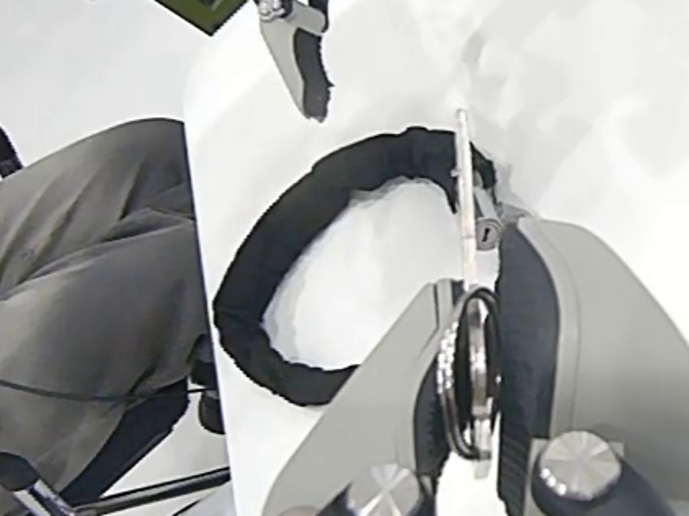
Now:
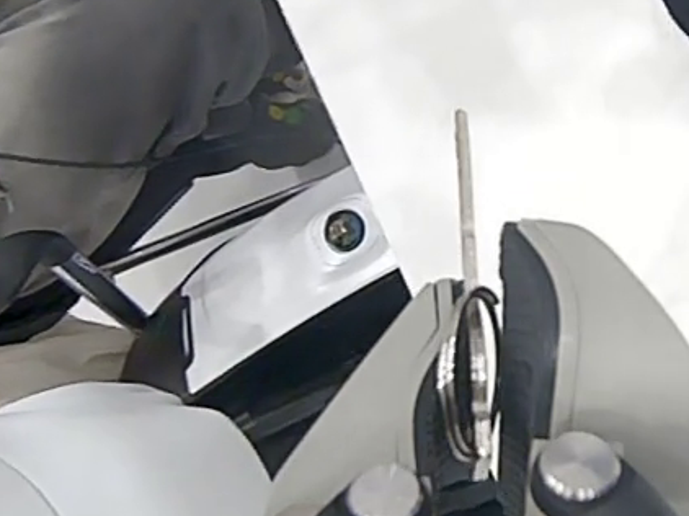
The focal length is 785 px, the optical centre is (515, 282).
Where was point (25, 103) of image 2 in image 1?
[28, 334]
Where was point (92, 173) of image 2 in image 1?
[73, 406]
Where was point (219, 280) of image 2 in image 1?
out of view
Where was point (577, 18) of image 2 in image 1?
[415, 273]
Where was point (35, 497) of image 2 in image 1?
out of view
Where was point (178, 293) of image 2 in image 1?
out of view
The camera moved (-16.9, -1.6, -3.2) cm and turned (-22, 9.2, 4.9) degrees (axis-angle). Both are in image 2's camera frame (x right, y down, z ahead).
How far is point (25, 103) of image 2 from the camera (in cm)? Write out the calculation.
In image 1: (28, 334)
Lens distortion: too large to triangulate
Estimated depth ≈ 70.1 cm
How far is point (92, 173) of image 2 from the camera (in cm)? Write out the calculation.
In image 1: (73, 406)
Lens distortion: small
Corrected for the turn = (73, 406) rotated by (22, -9.2, -4.9) degrees = (-114, 145)
Disparity in x = -114 − 92 = -206 px
Pixels from centre = -114 − 515 = -629 px
Depth = (focal length × move right − pixels from centre × move ahead) / disparity = (785 × (-16.9) − (-629) × (-3.2)) / (-206) = (-13266.5 − 2012.8) / (-206) = -15279.3 / (-206) = 74.2 cm
